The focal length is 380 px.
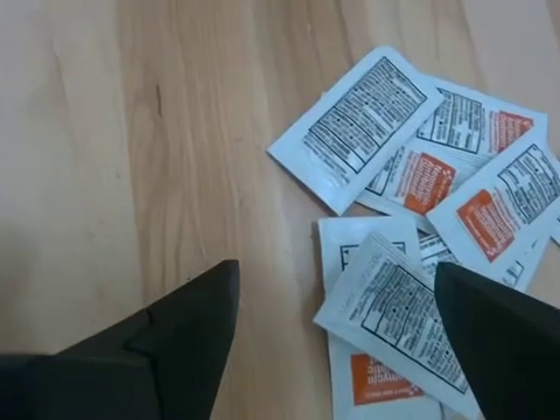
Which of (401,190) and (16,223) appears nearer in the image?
(16,223)

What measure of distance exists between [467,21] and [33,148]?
0.161m

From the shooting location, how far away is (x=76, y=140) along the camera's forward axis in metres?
0.113

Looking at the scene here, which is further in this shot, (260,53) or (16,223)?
(260,53)

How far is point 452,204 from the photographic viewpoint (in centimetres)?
12.9

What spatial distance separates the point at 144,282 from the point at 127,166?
0.113 ft

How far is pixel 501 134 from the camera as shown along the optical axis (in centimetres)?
14.1

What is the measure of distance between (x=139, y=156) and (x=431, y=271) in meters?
0.100

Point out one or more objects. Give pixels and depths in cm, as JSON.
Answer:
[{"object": "red-print packets", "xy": [441, 210], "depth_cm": 12.8}]

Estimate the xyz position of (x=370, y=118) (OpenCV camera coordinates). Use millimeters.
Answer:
(32, -32, 130)

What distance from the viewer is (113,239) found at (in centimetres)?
10.9

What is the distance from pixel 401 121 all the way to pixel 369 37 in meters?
0.035

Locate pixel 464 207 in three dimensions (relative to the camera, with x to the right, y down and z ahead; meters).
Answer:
(0.066, -0.001, 0.130)

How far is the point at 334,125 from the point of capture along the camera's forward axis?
128 millimetres

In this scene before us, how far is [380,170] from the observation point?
0.128 m

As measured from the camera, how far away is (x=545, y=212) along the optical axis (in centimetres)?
13.8

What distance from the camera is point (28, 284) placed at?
103mm
